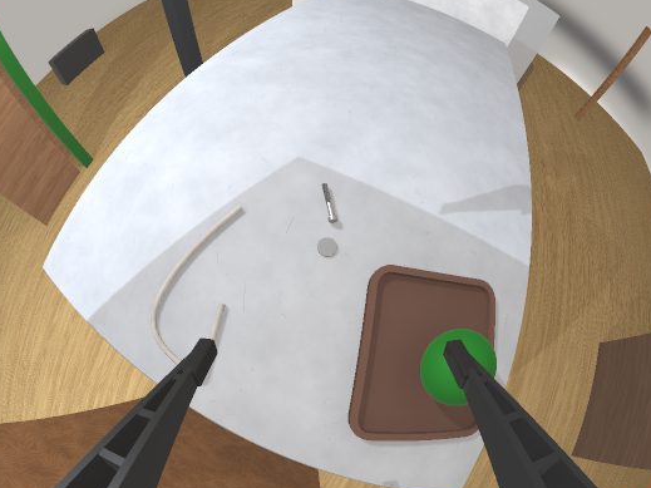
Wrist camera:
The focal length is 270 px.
Question: Estimate depth: the coin at [326, 247]. In inches, please.
Answer: 9.9 in

Question: Estimate depth: the ball at [439, 371]. In inches, please.
Answer: 6.6 in

Question: Estimate depth: the bolt at [329, 203]. In inches, please.
Answer: 10.4 in

